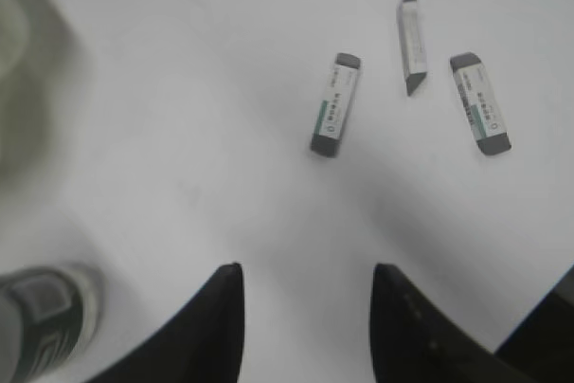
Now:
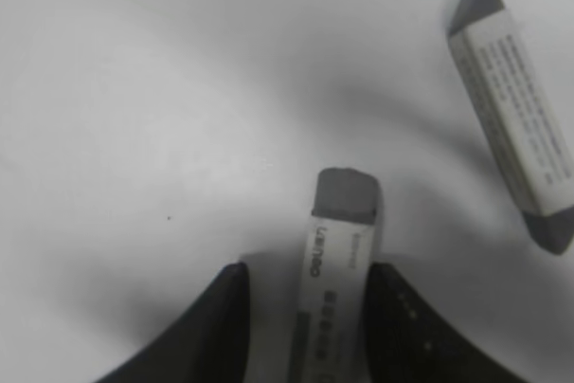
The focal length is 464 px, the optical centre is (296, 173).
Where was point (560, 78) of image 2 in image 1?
[431, 34]
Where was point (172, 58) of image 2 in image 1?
out of view
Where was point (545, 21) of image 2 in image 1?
[430, 11]
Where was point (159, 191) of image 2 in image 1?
[259, 35]
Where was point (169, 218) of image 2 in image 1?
[259, 47]
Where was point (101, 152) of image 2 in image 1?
[240, 13]
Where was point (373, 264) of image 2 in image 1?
on the gripper
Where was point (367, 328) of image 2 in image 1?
on the gripper
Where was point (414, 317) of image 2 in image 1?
on the gripper
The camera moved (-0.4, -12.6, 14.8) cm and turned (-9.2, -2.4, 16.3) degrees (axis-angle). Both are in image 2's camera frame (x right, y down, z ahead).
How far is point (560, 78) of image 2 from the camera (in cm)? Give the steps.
Match in image 1: (431, 34)
Lens distortion: small
With the camera's turn undone = (431, 34) rotated by (9.2, 2.4, -16.3) degrees = (403, -92)
Disparity in y = -92 - 78 = -170 px
Pixels from centre = -92 - 173 = -265 px
Depth = (focal length · move down - pixels from centre · move ahead) / disparity = (464 · (-12.6) - (-265) · 14.8) / (-170) = (-5846.4 - (-3922)) / (-170) = -1924.4 / (-170) = 11.3 cm
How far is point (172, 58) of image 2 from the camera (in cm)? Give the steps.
Match in image 1: out of view, so can't triangulate
Estimated depth ≈ 12.1 cm
